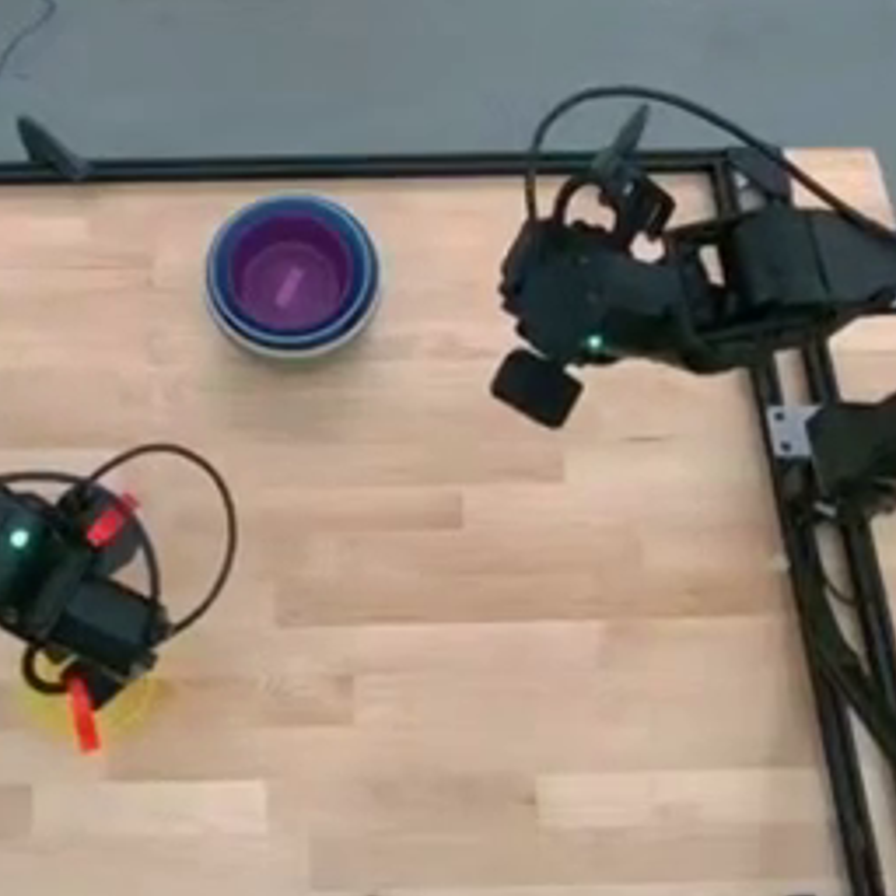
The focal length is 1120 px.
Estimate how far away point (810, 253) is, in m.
0.616
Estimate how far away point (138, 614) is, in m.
0.742
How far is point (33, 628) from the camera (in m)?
0.723
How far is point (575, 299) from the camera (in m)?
0.640
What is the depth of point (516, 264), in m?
0.721
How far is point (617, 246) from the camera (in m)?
0.771
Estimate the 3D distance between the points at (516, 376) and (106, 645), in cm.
32.7
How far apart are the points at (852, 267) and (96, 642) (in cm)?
51.7
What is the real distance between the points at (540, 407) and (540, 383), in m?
0.018
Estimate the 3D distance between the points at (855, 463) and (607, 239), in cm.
30.4
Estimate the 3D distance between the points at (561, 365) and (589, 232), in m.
0.095
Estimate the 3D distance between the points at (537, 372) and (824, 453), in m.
0.327
